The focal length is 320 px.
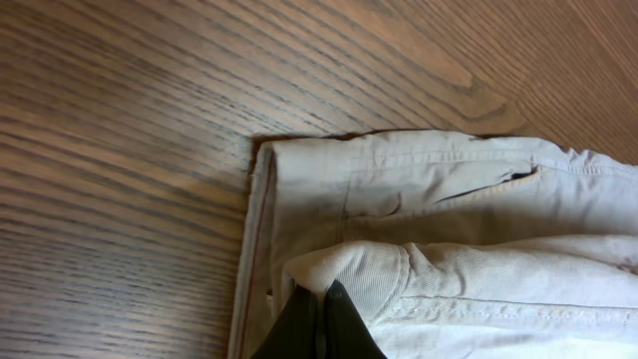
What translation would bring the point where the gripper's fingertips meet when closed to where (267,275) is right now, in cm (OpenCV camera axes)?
(-2.6, 1.6, 7.4)

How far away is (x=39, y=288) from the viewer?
0.435 ft

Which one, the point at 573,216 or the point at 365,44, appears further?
the point at 573,216

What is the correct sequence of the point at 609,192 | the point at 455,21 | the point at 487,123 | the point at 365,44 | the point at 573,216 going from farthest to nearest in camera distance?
the point at 609,192 > the point at 573,216 > the point at 487,123 > the point at 455,21 > the point at 365,44

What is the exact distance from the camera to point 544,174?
0.799 feet

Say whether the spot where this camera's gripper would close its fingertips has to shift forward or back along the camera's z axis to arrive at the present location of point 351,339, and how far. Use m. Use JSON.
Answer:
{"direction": "back", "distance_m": 0.035}

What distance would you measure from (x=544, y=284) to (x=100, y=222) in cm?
24.3

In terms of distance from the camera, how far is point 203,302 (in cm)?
16.3

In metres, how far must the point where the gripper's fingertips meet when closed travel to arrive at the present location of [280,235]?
0.074

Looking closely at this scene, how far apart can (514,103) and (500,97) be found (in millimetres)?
16

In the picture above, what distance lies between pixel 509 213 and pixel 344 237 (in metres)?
0.133

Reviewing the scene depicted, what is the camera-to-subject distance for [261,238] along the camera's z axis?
0.165m

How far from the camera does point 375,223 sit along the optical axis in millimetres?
187

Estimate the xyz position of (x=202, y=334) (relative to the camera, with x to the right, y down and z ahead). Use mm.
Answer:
(-61, 80, 166)

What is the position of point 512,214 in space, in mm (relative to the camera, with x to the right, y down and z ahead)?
(139, 25, 233)

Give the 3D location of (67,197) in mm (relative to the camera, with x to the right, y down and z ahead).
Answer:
(-103, 7, 131)

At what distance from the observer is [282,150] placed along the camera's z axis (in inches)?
6.21

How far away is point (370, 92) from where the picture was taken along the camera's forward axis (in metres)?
0.180

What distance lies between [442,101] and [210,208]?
5.96 inches

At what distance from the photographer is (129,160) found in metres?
0.137

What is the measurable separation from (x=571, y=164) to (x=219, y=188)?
0.273 meters

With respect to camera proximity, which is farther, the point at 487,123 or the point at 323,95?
the point at 487,123

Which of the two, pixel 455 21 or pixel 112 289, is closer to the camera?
pixel 112 289

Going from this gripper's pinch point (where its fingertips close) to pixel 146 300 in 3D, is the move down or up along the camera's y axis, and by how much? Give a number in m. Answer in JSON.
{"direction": "down", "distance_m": 0.023}

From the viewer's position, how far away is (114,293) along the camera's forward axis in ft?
0.475

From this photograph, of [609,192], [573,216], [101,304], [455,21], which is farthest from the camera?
[609,192]
